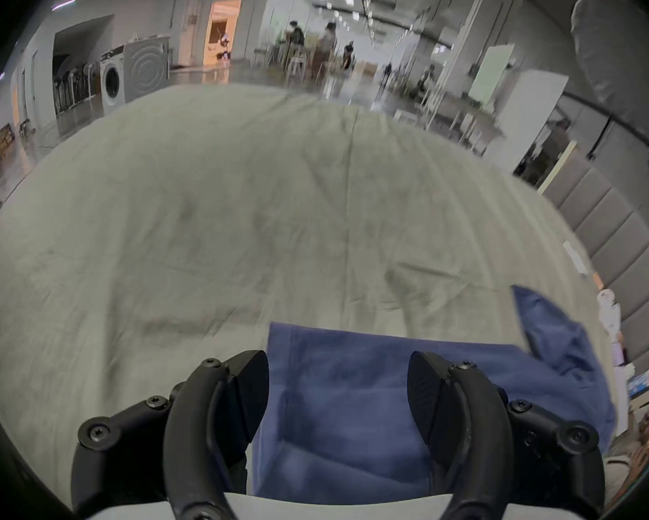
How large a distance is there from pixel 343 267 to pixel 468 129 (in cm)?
431.0

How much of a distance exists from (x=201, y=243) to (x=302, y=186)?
12.8 centimetres

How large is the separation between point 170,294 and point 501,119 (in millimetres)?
3774

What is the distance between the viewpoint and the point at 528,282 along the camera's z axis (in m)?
0.24

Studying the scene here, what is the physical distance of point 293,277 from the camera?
6.68 inches

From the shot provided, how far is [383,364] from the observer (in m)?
0.14

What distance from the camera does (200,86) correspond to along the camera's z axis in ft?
1.62

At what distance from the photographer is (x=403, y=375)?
13.3 centimetres

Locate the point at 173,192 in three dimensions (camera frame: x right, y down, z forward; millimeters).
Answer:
(-165, -72, 198)

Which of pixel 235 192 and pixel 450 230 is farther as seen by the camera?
pixel 450 230

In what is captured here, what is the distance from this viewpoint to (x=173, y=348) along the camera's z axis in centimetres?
11.7

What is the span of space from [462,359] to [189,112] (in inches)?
23.03

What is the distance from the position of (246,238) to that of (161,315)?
94 mm

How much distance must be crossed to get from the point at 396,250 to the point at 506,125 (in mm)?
3386

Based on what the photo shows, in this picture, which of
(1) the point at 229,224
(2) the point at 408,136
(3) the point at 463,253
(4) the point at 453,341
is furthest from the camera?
(2) the point at 408,136

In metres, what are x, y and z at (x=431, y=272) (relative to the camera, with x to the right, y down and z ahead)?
(0.108, 0.013, 0.206)

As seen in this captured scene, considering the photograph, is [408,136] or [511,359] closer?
[511,359]

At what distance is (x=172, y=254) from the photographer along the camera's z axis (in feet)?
0.51

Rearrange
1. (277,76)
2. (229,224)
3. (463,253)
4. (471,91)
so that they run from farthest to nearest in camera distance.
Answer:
(277,76)
(471,91)
(463,253)
(229,224)

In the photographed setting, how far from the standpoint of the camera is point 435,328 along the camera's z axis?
16.7 centimetres

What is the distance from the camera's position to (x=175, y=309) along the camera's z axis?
0.434 ft

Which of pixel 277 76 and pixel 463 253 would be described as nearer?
pixel 463 253

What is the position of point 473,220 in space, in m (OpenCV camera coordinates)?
(0.237, -0.063, 0.298)
